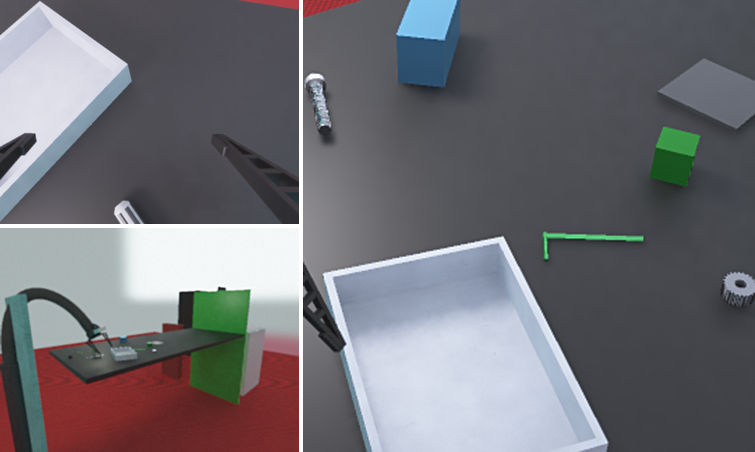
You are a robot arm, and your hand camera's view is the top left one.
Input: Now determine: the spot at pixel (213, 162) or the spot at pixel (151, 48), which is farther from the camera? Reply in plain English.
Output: The spot at pixel (151, 48) lies farther out.
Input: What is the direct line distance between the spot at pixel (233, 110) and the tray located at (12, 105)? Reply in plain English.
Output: Around 21.7 centimeters.
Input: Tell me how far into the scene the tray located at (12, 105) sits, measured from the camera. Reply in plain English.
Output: Depth: 17.7 centimeters.
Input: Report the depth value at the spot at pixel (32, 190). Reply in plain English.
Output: Depth: 15.6 centimeters.
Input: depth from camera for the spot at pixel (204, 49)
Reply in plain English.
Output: I'd say 19.5 centimeters.
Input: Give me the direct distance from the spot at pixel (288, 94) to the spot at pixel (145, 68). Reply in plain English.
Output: It comes to 12.9 centimeters.
